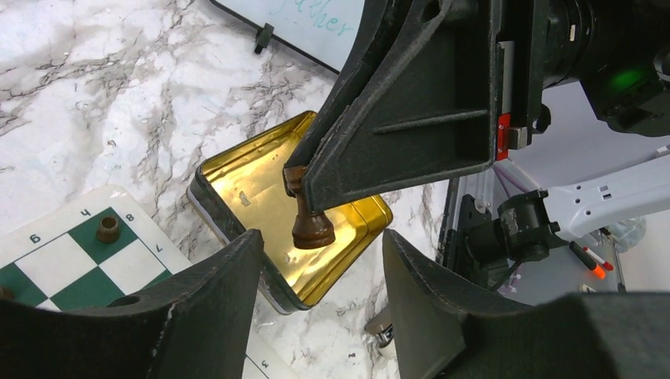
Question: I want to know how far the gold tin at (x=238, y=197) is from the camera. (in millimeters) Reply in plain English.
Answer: Somewhere near 371 mm.

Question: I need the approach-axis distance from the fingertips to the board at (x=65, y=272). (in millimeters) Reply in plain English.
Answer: About 44 mm, forward only.

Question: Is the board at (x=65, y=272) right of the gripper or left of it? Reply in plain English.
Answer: left

